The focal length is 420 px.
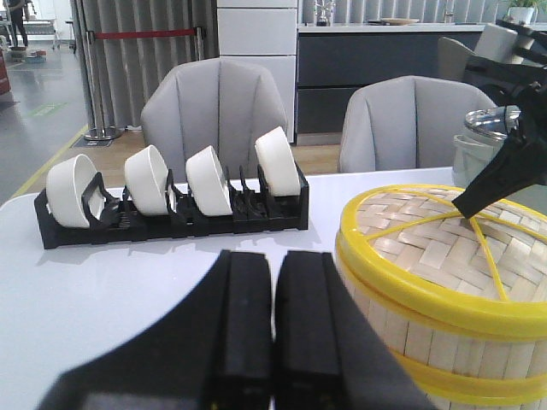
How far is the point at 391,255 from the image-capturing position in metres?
0.342

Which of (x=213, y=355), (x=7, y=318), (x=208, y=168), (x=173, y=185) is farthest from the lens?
(x=173, y=185)

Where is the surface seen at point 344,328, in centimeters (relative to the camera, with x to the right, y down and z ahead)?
(1.3, 2.7, 8.0)

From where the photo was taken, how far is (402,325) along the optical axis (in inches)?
12.81

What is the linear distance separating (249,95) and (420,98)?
1.931 ft

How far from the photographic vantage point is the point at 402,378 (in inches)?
2.64

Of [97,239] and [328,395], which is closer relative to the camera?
[328,395]

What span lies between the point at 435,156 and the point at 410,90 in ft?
0.615

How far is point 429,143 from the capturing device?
1104 mm

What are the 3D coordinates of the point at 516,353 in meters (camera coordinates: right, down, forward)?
(0.173, 0.119, 0.301)

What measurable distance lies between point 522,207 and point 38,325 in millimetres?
521

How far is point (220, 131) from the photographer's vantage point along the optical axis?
1504 mm

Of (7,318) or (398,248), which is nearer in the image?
(398,248)

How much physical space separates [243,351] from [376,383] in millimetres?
23

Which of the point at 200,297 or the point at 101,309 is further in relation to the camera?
the point at 101,309

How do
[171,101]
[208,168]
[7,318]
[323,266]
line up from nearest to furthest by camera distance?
[323,266] < [7,318] < [208,168] < [171,101]

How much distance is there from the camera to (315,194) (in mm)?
813

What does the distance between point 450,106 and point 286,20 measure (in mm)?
2426

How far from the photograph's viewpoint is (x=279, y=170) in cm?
64.4

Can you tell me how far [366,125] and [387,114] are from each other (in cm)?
7.6

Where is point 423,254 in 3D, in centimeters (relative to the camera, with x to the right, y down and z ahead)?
(12.0, 5.5, 33.8)

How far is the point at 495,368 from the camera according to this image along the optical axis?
0.308 m

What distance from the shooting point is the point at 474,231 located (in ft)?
1.158
